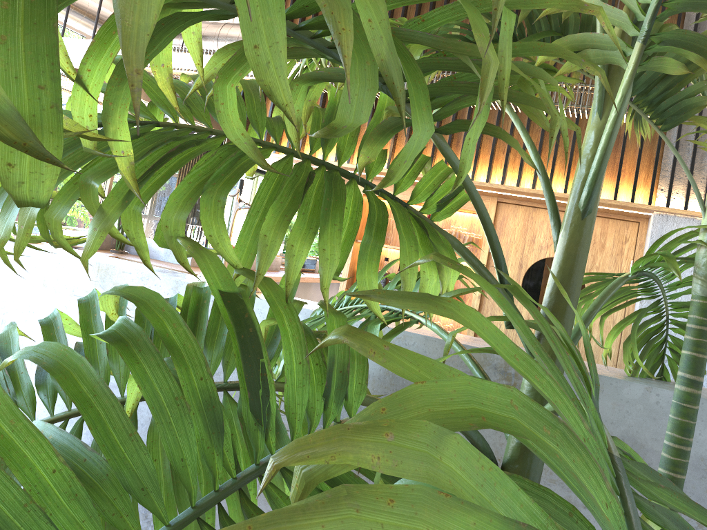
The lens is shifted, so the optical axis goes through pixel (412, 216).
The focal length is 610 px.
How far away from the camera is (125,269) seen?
297 cm

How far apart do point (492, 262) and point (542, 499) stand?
4.05m

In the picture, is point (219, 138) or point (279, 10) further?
point (219, 138)

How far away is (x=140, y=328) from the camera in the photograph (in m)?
0.74

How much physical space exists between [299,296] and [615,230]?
4.26 metres

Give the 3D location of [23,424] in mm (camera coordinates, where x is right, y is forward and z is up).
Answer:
(-407, 643, -218)

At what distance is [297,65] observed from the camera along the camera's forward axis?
334cm

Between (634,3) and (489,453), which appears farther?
(489,453)

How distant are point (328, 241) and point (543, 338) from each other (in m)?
0.58

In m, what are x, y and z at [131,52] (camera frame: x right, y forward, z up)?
(-0.13, 0.28, 0.07)

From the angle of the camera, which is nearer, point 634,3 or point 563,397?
point 563,397

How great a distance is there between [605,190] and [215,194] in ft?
10.8

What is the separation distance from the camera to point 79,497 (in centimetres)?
64

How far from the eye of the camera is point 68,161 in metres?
0.96

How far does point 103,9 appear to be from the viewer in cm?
774

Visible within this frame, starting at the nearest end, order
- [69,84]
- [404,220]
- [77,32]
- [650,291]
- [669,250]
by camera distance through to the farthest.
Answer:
[404,220]
[669,250]
[650,291]
[69,84]
[77,32]

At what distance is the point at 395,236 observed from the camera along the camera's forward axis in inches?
191

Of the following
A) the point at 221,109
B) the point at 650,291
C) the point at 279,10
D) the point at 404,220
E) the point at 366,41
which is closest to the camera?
the point at 279,10

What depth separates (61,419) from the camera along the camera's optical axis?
111 cm

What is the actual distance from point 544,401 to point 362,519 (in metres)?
1.09

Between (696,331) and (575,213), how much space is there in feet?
1.76

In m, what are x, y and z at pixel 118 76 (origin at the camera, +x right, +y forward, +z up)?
(-0.36, 0.75, 0.17)

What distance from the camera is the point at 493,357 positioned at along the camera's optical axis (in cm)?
240
